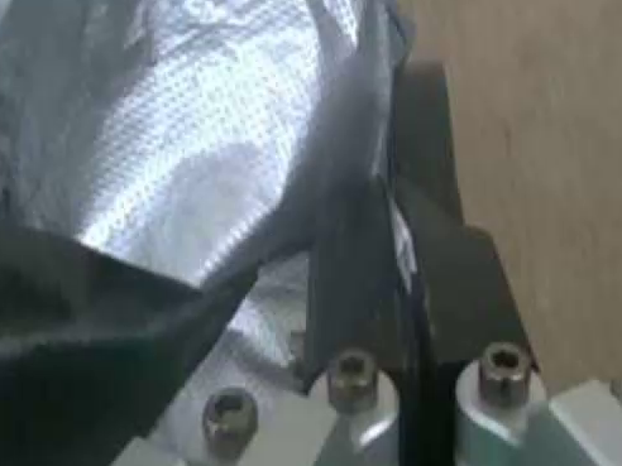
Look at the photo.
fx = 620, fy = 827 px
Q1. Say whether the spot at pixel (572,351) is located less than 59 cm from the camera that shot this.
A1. yes

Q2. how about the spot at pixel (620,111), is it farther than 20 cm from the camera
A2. yes

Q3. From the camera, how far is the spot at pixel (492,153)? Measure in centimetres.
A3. 44.7 cm

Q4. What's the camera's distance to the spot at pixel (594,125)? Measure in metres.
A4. 0.434 m

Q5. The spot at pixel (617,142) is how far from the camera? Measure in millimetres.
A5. 425 mm

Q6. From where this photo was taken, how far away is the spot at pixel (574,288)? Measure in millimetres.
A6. 395 mm

